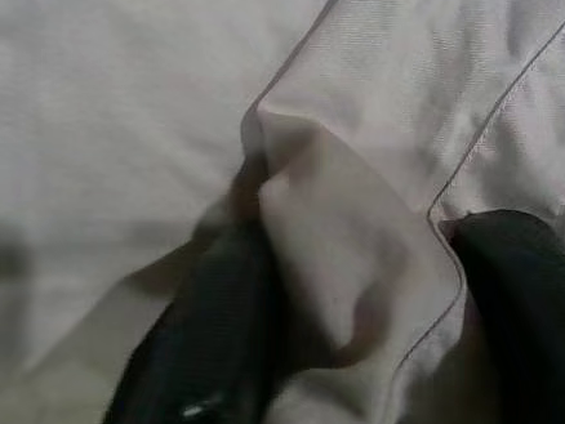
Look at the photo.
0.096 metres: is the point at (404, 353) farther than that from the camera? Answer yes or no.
No

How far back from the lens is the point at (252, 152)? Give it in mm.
Its depth is about 97 millimetres.

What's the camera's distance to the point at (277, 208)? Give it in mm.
Maybe 81 millimetres.

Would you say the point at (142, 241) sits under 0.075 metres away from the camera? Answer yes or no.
No

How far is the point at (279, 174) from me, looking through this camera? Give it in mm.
Maybe 88 millimetres.

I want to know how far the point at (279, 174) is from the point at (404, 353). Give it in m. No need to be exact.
About 0.04 metres apart.

